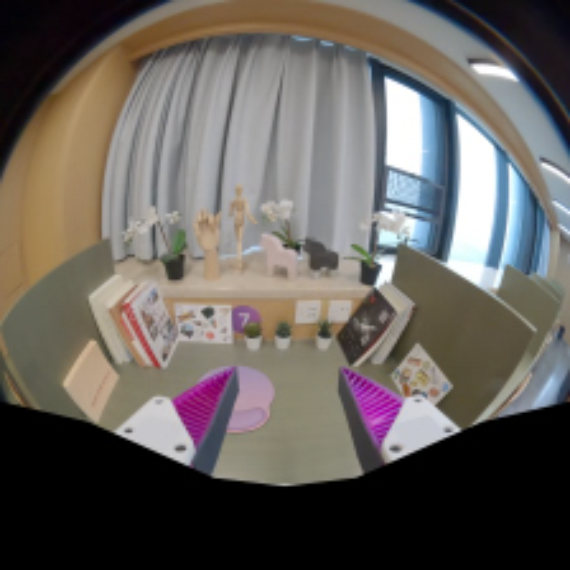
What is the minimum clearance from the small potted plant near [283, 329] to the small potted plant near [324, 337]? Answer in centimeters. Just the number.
9.1
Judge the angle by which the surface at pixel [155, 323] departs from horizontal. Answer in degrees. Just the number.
77
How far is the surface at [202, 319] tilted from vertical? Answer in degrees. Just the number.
9
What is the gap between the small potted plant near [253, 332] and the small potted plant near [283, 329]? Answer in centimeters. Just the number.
5.0
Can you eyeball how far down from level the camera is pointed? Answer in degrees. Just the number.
24
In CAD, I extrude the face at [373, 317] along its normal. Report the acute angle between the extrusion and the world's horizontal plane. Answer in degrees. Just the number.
27
